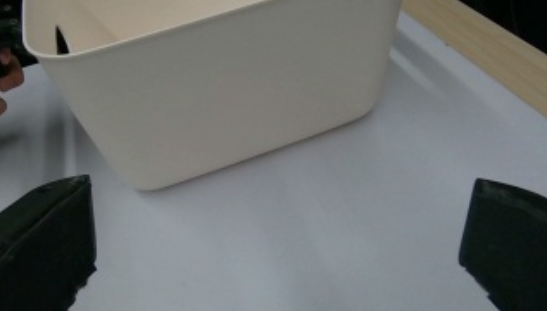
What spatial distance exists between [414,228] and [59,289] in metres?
0.251

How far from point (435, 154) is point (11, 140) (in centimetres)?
40.7

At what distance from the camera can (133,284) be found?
261 mm

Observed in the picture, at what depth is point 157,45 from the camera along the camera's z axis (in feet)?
0.689

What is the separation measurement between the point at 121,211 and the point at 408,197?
22.8 cm

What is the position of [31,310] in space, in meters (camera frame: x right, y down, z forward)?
(-0.043, 0.027, 0.062)

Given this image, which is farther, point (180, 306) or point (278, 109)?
point (278, 109)

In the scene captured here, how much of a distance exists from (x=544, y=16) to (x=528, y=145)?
86.9 centimetres

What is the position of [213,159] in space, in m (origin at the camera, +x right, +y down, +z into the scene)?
(-0.049, 0.004, 0.301)

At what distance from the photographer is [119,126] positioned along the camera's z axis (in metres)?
0.242

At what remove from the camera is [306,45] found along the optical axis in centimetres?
25.7

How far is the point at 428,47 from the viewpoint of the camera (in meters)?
0.405

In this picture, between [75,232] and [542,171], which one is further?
[542,171]

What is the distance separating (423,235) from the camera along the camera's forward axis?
272 millimetres

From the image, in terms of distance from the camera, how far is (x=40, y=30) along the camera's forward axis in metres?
0.253

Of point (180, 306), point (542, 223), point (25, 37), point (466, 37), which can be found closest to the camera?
point (542, 223)

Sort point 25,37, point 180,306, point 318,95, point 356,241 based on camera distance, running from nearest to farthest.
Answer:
point 25,37 → point 180,306 → point 356,241 → point 318,95

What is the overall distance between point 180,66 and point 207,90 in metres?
0.029

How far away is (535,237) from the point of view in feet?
0.244

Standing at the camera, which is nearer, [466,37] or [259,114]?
[259,114]

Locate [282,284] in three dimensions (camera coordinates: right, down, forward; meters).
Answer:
(0.005, 0.087, 0.255)

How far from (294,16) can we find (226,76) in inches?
2.23

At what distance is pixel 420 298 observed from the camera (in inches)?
9.62
